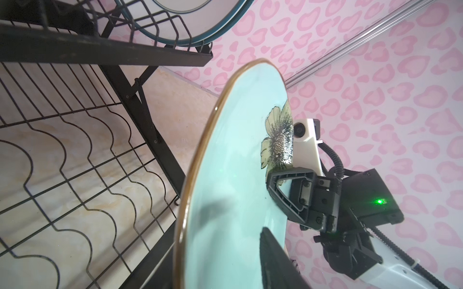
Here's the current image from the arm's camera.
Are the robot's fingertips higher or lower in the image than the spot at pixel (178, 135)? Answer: lower
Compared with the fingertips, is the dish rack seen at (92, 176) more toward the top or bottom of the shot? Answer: top
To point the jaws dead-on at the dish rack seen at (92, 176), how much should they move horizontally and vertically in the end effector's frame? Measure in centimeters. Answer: left: 21.5 and down: 7.2
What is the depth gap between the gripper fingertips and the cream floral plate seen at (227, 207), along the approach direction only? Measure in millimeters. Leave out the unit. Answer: 15
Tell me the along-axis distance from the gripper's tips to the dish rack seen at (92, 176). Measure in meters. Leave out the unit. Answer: 0.148
